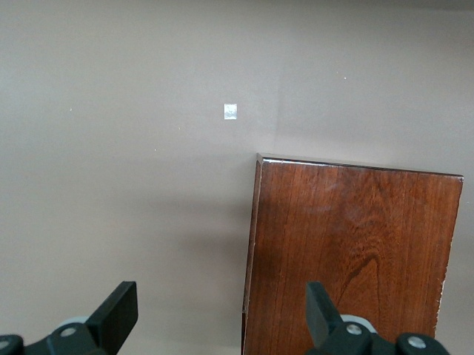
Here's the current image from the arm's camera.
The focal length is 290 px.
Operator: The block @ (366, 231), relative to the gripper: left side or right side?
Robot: right
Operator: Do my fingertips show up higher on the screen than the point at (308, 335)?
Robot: yes
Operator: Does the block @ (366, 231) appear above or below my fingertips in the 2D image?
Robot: above
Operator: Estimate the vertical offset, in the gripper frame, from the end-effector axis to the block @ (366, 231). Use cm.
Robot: 2.1 centimeters down
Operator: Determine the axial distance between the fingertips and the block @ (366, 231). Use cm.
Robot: 20.4 centimeters
